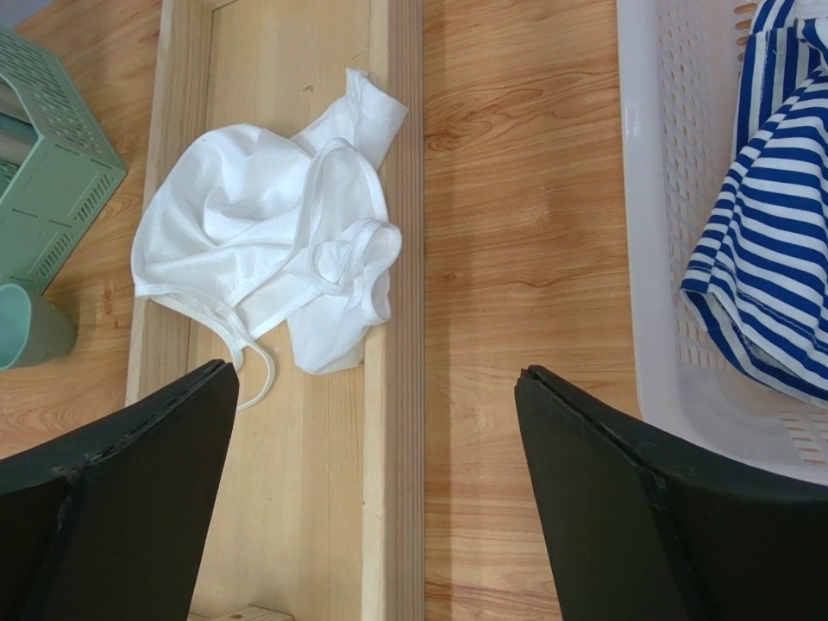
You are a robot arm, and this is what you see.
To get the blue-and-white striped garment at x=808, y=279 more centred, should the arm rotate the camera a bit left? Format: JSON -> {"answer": "no"}
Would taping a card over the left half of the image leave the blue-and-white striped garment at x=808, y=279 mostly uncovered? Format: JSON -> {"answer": "yes"}
